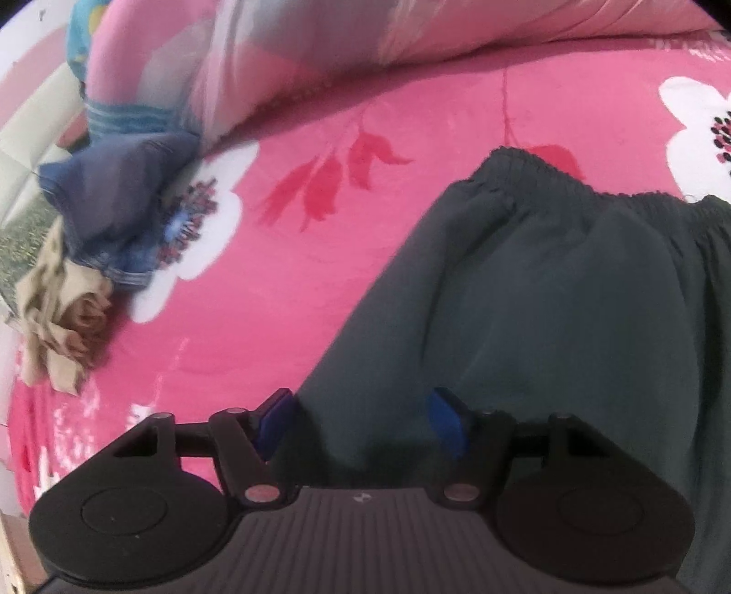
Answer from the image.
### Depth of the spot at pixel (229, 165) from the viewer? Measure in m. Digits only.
0.358

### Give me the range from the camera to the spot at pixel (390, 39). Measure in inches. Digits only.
9.6

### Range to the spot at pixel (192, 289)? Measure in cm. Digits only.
29.4

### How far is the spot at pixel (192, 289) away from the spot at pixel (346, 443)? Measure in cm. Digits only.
23.1

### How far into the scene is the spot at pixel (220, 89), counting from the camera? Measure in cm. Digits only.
28.0

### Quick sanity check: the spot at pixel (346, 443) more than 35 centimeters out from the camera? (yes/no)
no

